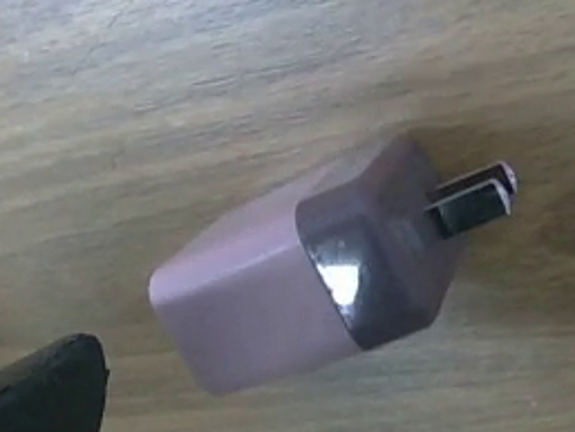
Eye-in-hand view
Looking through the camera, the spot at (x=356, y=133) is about 17 centimeters away.
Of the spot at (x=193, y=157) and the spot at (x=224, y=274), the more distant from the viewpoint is the spot at (x=193, y=157).
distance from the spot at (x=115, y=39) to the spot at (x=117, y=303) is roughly 6 centimeters
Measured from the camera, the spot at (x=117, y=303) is 20 centimeters away.
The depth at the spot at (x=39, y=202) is 20 centimeters.
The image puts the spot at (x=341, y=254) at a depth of 14 centimeters.
